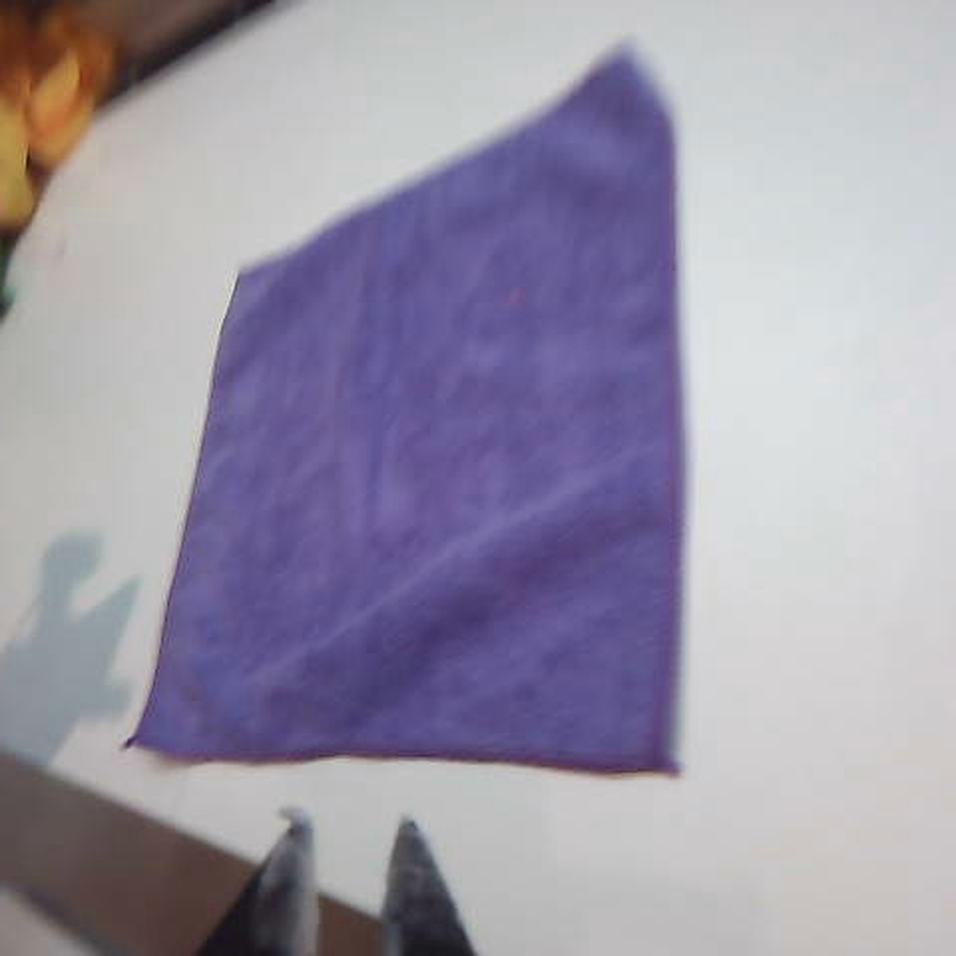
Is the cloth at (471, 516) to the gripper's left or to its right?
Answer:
Right
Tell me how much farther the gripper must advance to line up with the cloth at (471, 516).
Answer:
Around 235 mm
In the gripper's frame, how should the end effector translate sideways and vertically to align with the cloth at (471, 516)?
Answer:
Right 16 mm; down 119 mm
